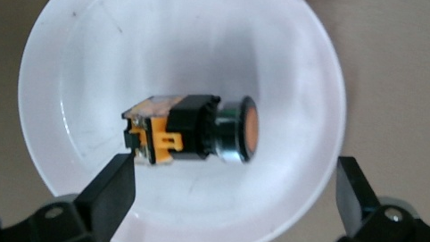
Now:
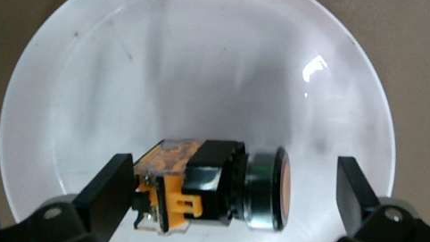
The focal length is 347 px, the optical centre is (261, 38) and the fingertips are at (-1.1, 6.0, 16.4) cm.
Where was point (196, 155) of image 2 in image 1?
[178, 104]
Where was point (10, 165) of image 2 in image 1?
[29, 126]
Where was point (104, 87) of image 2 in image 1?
[101, 57]
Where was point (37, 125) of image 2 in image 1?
[48, 93]
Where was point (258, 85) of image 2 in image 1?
[228, 46]
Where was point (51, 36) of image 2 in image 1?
[53, 16]
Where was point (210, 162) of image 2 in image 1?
[188, 109]
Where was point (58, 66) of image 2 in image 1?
[61, 42]
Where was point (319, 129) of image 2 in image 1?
[280, 80]
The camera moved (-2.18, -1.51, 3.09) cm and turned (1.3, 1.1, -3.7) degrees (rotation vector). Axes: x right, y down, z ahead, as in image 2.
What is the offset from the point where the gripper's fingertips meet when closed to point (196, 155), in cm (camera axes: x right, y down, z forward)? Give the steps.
Same point in image 1: (178, 104)
Lens distortion: small
Corrected for the turn = (178, 104) rotated by (-1.3, -1.1, 3.7) degrees = (166, 107)
Shift in y = 107 − 155 = -48 px
Pixels from centre = 107 − 38 = 69 px
Depth = (focal length × move down − pixels from centre × move ahead) / shift = (347 × (-1.51) − 69 × 3.09) / (-48) = (-523.97 − 213.21) / (-48) = -737.18 / (-48) = 15.4 cm
Right of the camera = (x − centre x) × depth / focal length = (196 − 261) × 15.4 / 347 = -2.9 cm
Down from the camera = (y − centre y) × depth / focal length = (155 − 38) × 15.4 / 347 = 5.2 cm
Offset = (right, down, depth) − fingertips = (-2.9, 5.2, 15.4) − (-1.1, 6.0, 16.4) = (-1.8, -0.8, -1.0) cm
Would the fingertips close on that exact spot? yes
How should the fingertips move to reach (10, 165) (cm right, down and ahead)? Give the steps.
Same point in image 1: (29, 126)
Lens distortion: small
Corrected for the turn = (29, 126) rotated by (-1.3, -1.1, 3.7) degrees = (12, 120)
Shift in y = 120 − 165 = -45 px
Pixels from centre = 120 − 38 = 82 px
Depth = (focal length × move down − pixels from centre × move ahead) / shift = (347 × (-1.51) − 82 × 3.09) / (-45) = (-523.97 − 253.38) / (-45) = -777.35 / (-45) = 17.3 cm
Right of the camera ≈ -12.7 cm
Down from the camera ≈ 6.4 cm
Offset = (right, down, depth) − fingertips = (-12.7, 6.4, 17.3) − (-1.1, 6.0, 16.4) = (-11.6, 0.4, 0.9) cm
Would the fingertips close on that exact spot? no
